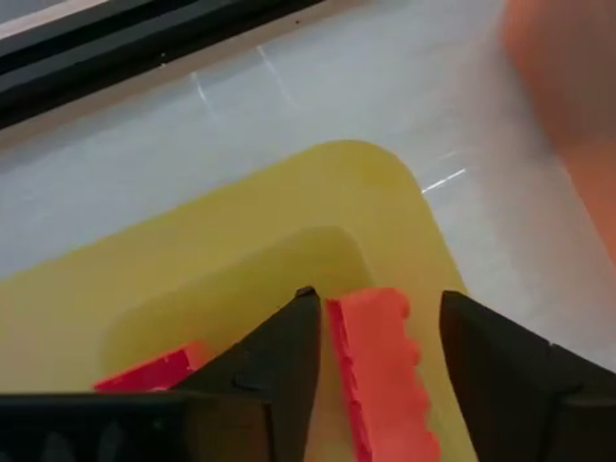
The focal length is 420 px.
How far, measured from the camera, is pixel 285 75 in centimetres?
18.1

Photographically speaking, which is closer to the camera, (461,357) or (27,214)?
(461,357)

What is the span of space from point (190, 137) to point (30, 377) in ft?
0.36

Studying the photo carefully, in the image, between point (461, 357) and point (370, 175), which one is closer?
point (461, 357)

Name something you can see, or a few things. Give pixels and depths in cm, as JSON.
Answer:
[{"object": "orange block", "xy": [372, 372], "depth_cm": 11.8}]

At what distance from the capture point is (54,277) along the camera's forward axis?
0.17m

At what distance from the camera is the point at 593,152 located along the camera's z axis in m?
0.16

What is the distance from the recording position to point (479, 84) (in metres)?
0.18

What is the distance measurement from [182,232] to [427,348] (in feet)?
0.36

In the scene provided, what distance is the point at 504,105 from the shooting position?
0.18m

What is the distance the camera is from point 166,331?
0.17 meters

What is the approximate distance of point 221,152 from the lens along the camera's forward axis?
17.6 centimetres

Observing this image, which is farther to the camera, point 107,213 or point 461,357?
point 107,213

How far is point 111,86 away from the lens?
17.9cm

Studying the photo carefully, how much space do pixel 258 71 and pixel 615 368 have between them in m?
0.20

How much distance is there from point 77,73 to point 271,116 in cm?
7.6

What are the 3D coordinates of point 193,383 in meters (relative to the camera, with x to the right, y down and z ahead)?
(-0.017, 0.022, 0.063)

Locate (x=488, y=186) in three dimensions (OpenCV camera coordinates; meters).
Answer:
(0.080, -0.020, 0.177)
